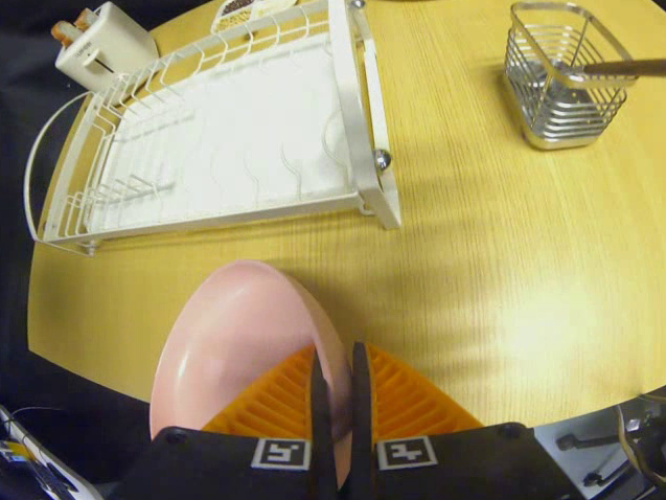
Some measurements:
depth to the empty rack at (221,128)	33.9 cm.
nearer the camera, the spot at (233,6) or the spot at (521,320)	The spot at (521,320).
the bare tabletop at (503,243) camera depth	22.4 cm.
depth of the spot at (578,258)	20.0 cm.
further back: the spot at (381,196) or the spot at (417,348)	The spot at (417,348).
